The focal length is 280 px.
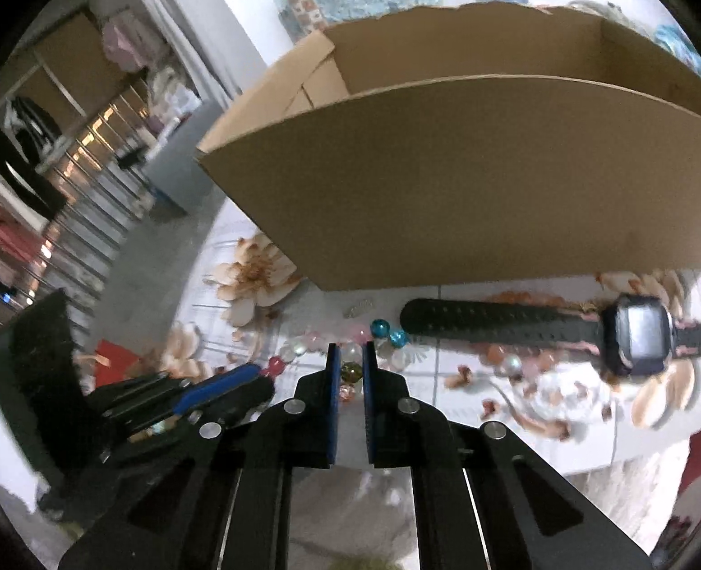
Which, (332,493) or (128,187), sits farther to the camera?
(128,187)

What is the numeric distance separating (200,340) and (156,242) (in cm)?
167.3

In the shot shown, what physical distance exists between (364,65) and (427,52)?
0.065 meters

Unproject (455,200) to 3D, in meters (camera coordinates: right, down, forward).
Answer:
(0.031, -0.025, 0.076)

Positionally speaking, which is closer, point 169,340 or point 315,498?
point 315,498

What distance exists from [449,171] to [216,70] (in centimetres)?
191.6

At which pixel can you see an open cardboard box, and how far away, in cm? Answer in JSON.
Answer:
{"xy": [460, 183], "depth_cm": 6.9}

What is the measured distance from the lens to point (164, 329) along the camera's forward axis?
987 millimetres

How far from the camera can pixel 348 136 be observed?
6.1 centimetres

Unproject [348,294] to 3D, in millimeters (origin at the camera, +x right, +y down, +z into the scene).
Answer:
(-1, 5, 147)

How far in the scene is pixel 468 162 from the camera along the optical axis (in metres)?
0.062

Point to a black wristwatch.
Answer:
(636,334)

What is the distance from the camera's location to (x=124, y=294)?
4.338 ft

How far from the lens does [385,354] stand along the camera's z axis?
125 mm

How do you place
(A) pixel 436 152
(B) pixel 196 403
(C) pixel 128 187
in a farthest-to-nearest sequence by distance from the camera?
1. (C) pixel 128 187
2. (B) pixel 196 403
3. (A) pixel 436 152

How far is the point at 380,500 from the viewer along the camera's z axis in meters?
0.093

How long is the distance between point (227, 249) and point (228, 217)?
41 millimetres

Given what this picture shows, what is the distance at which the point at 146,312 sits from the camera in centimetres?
111.1

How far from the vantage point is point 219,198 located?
4.129 feet
